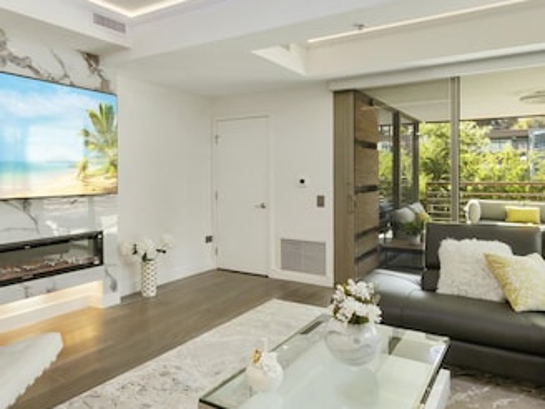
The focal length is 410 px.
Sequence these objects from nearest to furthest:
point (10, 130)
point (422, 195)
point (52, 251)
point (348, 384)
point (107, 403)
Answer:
1. point (348, 384)
2. point (107, 403)
3. point (10, 130)
4. point (52, 251)
5. point (422, 195)

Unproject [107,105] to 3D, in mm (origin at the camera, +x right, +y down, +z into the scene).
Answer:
(-1678, -1004, 3965)

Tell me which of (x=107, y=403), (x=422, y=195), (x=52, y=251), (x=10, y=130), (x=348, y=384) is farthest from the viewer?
(x=422, y=195)

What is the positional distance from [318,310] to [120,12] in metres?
3.34

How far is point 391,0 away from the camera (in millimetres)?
2549

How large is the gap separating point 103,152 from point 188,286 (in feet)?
6.21

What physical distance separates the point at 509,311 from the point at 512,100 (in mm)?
3004

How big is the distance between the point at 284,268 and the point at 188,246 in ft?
4.18

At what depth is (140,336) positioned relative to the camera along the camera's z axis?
3423 millimetres

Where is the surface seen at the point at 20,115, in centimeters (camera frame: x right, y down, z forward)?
(-207, -73, 318)

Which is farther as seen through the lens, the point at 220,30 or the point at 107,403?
the point at 220,30

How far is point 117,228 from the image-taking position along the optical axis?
431 cm

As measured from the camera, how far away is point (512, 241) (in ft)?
10.9

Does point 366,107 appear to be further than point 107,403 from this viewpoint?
Yes

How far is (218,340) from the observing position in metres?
3.39

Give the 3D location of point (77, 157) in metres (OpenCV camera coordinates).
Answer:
(-1.83, -0.45, 3.69)

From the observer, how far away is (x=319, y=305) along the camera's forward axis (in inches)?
173

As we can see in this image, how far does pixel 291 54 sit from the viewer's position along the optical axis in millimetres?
4252

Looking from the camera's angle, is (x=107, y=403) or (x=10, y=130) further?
(x=10, y=130)

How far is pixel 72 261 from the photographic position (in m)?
3.80

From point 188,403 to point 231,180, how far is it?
351 centimetres

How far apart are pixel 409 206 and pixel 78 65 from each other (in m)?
3.85

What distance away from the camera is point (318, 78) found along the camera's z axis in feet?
15.3
